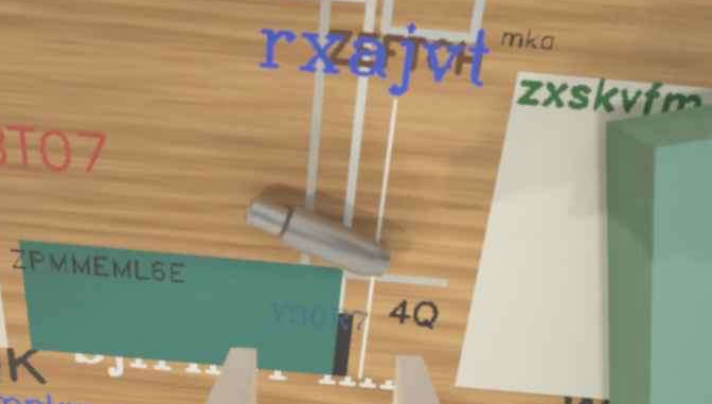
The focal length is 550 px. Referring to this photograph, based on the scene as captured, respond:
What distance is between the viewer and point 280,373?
0.687ft

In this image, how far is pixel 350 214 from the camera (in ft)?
0.61

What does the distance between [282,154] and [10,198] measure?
94mm

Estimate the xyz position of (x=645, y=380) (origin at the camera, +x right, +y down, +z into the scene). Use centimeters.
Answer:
(9.1, 5.6, 18.2)

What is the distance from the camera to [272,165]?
17.9 centimetres

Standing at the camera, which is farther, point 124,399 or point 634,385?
point 124,399

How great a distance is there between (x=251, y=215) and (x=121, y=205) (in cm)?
4.7

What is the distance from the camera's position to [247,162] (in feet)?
0.58

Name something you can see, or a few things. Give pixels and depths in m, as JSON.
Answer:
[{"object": "block", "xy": [690, 270], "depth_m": 0.164}, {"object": "plug", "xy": [320, 238], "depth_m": 0.174}]

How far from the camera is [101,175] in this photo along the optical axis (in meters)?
0.18

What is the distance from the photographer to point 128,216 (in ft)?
0.60

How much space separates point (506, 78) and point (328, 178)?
2.49 inches

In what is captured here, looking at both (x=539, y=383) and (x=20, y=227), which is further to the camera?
(x=539, y=383)

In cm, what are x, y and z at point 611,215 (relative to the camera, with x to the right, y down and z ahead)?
(8.2, 0.4, 18.4)

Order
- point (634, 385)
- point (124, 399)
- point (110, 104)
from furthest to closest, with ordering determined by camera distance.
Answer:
point (124, 399)
point (634, 385)
point (110, 104)

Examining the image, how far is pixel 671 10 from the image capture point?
0.17 metres

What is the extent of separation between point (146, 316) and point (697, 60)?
0.20 metres

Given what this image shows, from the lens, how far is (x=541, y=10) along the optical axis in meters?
0.16
